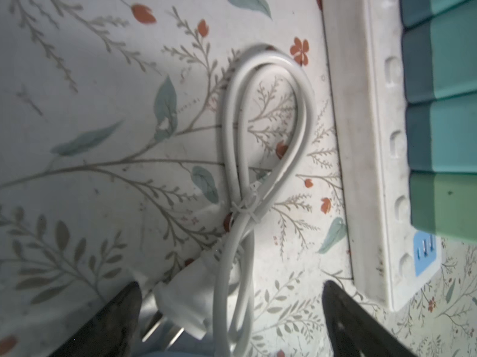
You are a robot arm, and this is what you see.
<question>Euclidean distance, fingertips → the blue square socket cube @ [424, 239]? Give it in centimeters. Roughly is fine.</question>
<answer>17 centimetres</answer>
